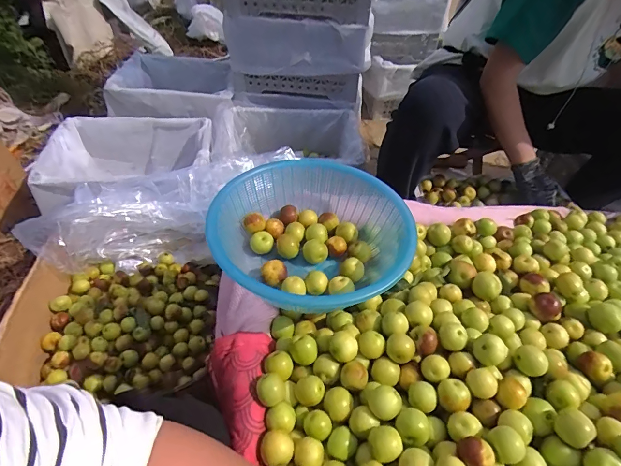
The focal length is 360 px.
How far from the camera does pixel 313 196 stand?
0.623 m

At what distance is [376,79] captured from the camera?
1.450 metres

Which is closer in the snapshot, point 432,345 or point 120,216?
point 432,345

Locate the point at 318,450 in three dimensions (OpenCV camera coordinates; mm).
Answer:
(8, 224, 376)

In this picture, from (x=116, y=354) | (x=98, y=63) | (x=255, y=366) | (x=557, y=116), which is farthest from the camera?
(x=98, y=63)

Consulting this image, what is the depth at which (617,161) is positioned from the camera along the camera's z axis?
3.077 feet

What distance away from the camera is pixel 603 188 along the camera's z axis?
98.8 cm

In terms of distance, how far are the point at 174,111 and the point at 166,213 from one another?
0.637 m

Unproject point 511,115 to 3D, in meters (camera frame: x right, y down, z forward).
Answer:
(0.467, -0.272, 0.847)

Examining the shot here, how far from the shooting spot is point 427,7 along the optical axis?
1.343 meters

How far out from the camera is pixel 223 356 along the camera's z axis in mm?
458

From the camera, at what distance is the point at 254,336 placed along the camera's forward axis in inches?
18.72

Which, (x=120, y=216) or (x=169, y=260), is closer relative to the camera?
(x=120, y=216)

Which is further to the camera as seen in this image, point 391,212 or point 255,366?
point 391,212

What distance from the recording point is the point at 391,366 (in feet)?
1.453

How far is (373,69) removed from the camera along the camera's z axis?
1435mm

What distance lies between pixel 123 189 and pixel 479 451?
886mm

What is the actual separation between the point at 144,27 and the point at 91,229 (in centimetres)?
209.4

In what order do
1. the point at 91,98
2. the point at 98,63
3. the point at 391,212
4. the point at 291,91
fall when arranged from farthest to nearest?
the point at 98,63, the point at 91,98, the point at 291,91, the point at 391,212

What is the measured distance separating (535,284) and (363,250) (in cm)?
25.7

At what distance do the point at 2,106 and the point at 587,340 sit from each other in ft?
6.311

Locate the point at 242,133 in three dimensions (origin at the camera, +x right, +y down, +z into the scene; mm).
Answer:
(-205, -298, 1094)

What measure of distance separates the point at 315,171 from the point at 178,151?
2.374ft
